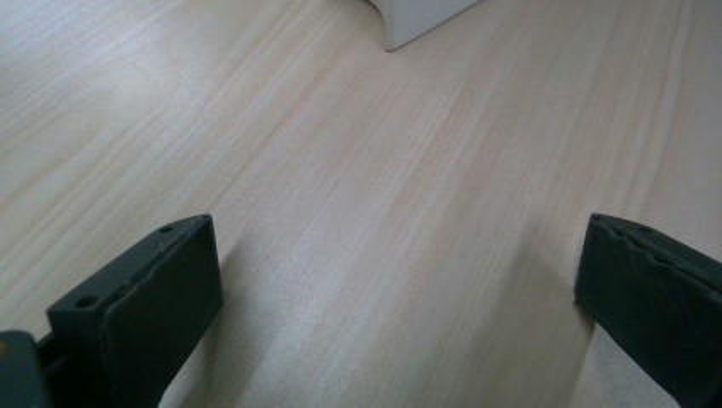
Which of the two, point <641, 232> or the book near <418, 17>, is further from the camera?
book near <418, 17>
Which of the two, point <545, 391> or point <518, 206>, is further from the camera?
point <518, 206>
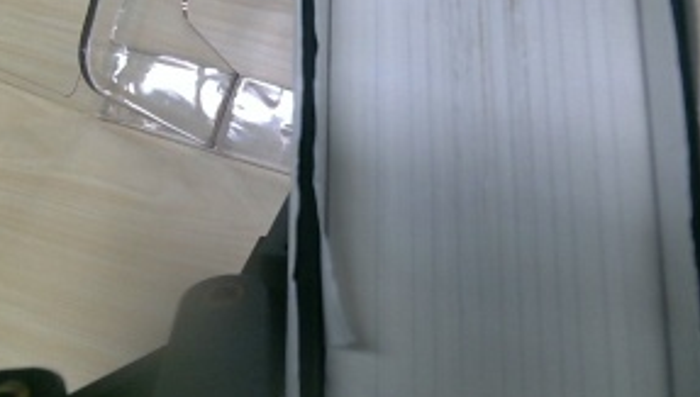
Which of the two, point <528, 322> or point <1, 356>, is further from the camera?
point <1, 356>
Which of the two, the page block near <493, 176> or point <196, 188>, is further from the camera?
point <196, 188>
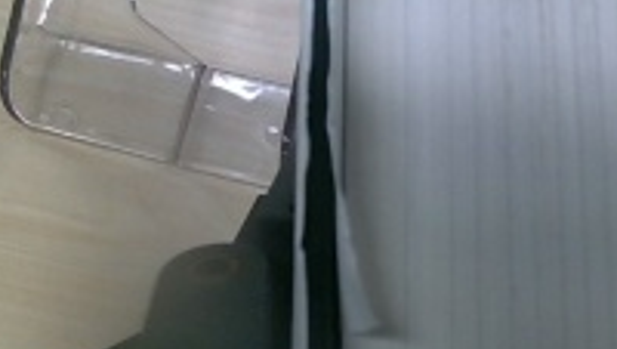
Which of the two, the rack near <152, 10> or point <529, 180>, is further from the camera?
rack near <152, 10>
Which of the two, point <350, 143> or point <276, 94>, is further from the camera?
point <276, 94>
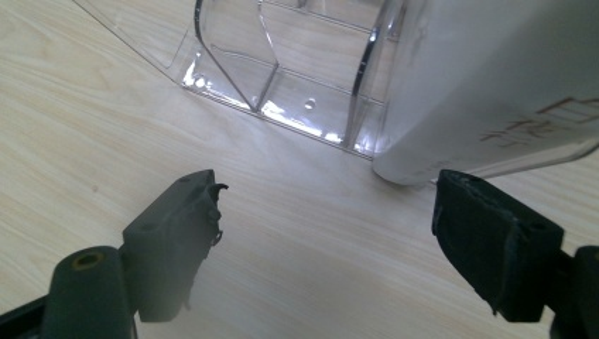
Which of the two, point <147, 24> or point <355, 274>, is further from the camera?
point <147, 24>
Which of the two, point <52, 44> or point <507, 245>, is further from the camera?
point <52, 44>
